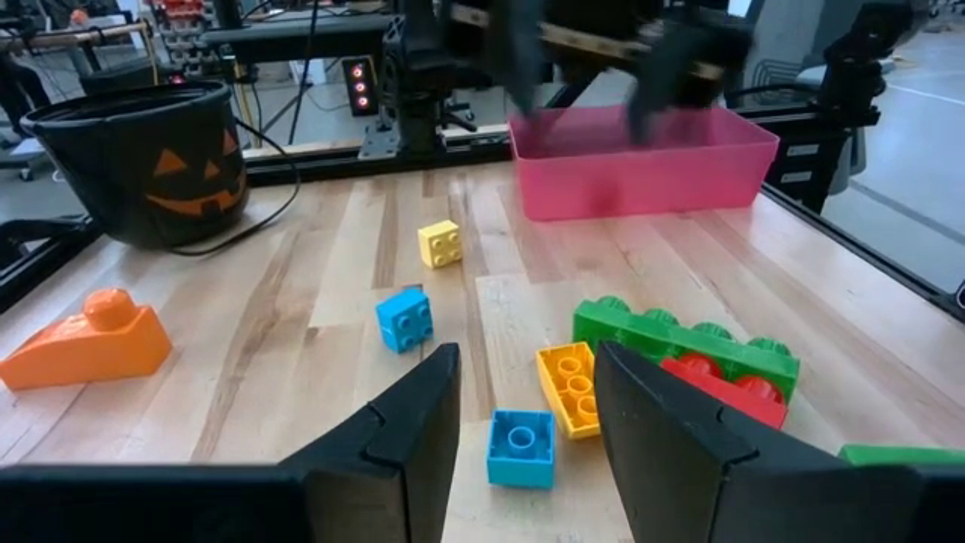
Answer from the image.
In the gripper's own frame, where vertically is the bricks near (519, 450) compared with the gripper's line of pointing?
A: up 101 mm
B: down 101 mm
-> B
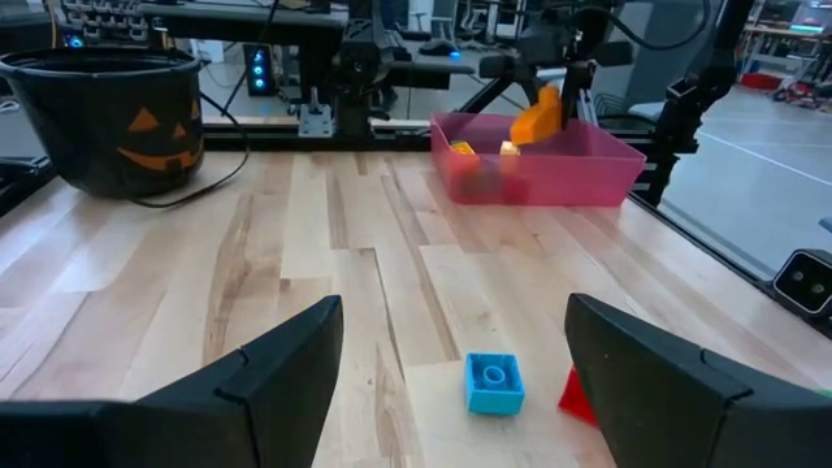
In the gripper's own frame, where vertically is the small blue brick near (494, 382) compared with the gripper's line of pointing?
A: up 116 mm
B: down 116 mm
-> B
